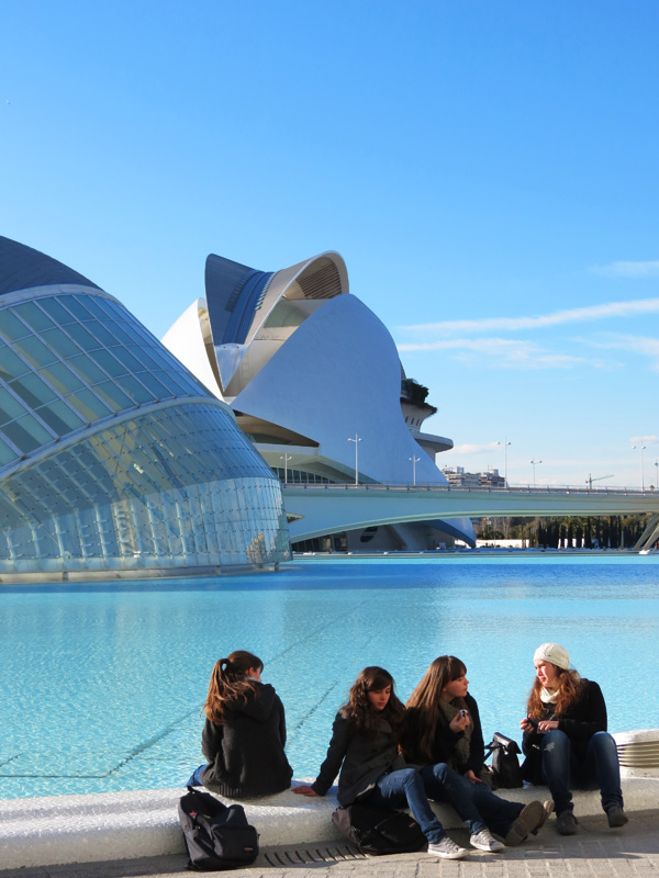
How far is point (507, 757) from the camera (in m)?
5.199
